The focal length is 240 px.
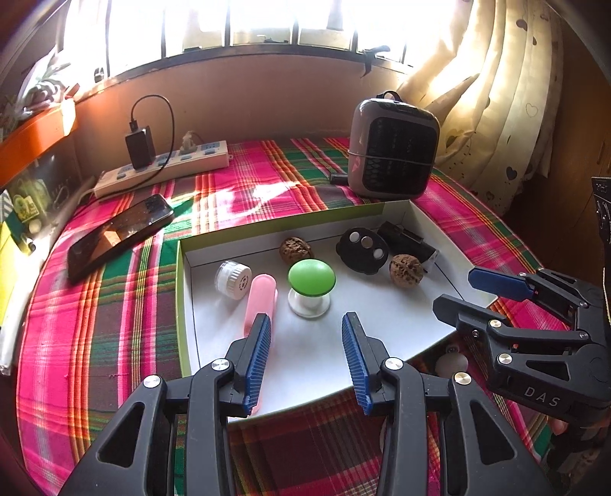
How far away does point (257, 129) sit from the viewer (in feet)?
1.477

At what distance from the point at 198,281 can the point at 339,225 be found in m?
0.142

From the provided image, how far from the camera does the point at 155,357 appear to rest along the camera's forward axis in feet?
0.457

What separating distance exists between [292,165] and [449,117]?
50.5 centimetres

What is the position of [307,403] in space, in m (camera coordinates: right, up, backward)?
(0.001, -0.071, -0.100)

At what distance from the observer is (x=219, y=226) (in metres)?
0.241

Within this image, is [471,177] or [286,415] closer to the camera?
[286,415]

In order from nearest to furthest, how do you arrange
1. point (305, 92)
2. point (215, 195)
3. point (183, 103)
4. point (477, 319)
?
point (477, 319)
point (215, 195)
point (183, 103)
point (305, 92)

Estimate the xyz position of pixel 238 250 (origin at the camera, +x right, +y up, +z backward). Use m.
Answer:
(-0.060, 0.007, -0.205)

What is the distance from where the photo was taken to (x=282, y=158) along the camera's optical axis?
1.251 ft

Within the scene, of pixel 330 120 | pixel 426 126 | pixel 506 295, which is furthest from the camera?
pixel 330 120

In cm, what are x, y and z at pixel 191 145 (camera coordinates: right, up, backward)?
(-19.7, 19.7, -34.0)

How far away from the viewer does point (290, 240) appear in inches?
7.78

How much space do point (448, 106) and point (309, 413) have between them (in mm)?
600

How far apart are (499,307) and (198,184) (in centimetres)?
41.8

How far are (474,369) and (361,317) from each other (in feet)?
0.377

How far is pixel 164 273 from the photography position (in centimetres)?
19.3

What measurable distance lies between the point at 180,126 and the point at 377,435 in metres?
0.573

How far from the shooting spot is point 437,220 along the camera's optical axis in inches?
11.17

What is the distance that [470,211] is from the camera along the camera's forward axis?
0.318 metres

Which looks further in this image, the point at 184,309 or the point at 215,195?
the point at 215,195

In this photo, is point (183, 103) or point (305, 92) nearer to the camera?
point (183, 103)

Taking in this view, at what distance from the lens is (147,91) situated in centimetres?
30.9
